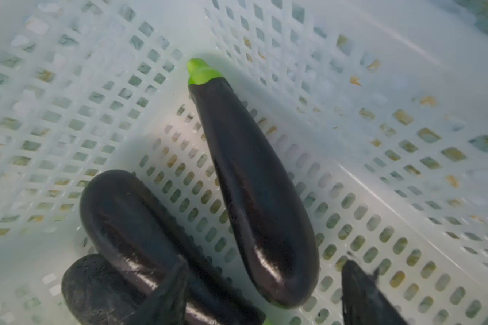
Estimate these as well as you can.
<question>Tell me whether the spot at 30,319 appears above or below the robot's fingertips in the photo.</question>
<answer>below</answer>
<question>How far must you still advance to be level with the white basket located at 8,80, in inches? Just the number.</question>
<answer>2.3</answer>
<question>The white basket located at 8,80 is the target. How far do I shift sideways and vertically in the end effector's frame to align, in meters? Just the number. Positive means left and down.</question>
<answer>[0.129, -0.056]</answer>
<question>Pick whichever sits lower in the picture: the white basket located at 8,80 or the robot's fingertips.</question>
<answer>the robot's fingertips</answer>
